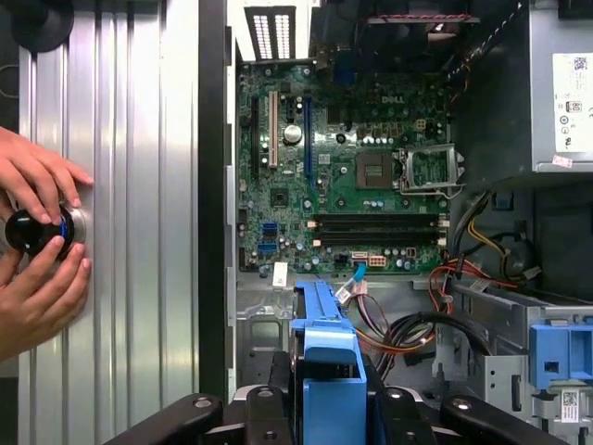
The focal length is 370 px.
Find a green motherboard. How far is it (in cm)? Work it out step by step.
Position in the image: (343, 166)
Edges: (340, 272), (347, 87)
Apparent size = sqrt((347 - 340)^2 + (272 - 87)^2) = 185 px
Physical size: about 21.5 cm
Distance from the camera = focal length * physical size / apparent size = 370 * 21.5 / 185 = 43.0 cm
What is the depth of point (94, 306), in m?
0.446
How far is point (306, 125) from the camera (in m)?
0.424
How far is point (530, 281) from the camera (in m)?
0.423
